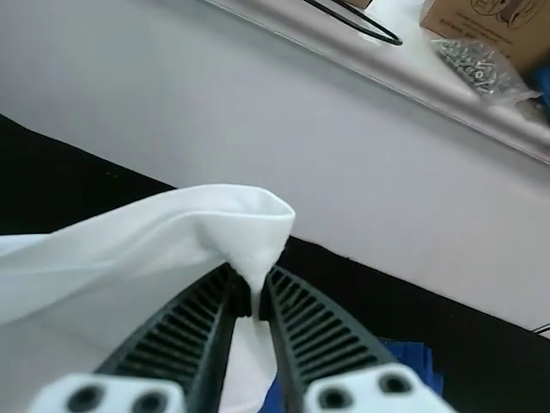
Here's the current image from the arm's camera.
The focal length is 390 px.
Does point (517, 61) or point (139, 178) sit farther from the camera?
Point (139, 178), it's more distant.
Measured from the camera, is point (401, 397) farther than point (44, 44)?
No
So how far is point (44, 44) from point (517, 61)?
About 48.4 cm, straight-line.
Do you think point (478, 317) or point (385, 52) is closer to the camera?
The closer one is point (385, 52).
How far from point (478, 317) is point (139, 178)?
Straight line: 46.3 cm.
